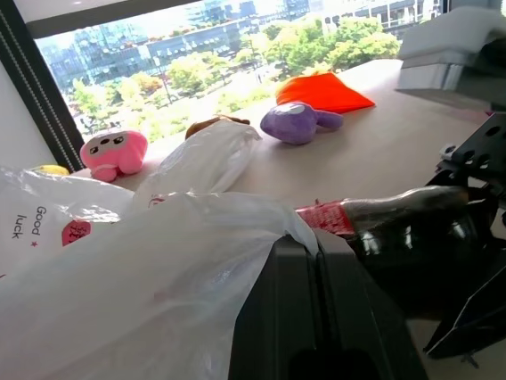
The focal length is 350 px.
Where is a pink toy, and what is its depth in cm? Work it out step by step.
Position in the image: (110, 154)
Endpoints: (86, 164), (147, 143)
Apparent size = √((147 − 86)² + (164 − 143)²) = 65 px
Real size ≈ 10.7 cm
Depth = focal length × real size ÷ apparent size = 350 × 10.7 ÷ 65 = 57.6 cm
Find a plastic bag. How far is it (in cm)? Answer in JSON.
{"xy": [191, 261], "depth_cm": 11.3}
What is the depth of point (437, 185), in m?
0.179
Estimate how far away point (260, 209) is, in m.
0.105
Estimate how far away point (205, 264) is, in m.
0.113
